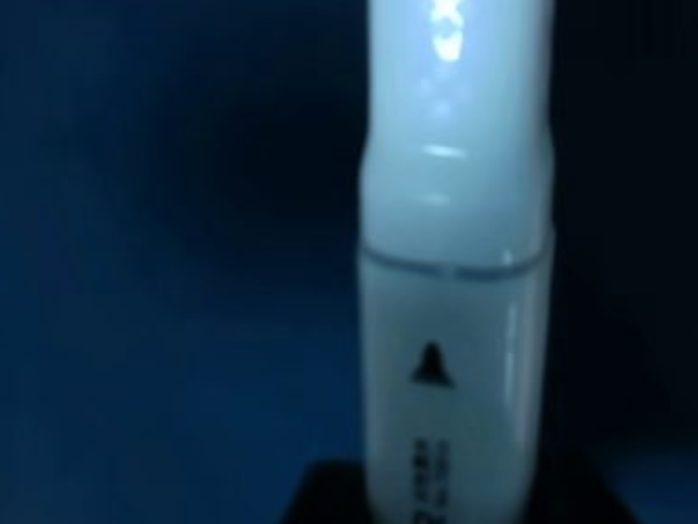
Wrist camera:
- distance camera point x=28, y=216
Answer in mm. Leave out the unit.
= 157
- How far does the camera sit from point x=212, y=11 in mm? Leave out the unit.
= 142
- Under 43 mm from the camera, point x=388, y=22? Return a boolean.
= False
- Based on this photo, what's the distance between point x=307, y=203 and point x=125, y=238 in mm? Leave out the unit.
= 27
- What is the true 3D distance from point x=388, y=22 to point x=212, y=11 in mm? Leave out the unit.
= 59
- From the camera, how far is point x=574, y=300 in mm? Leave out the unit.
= 144
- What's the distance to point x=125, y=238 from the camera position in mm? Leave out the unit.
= 155
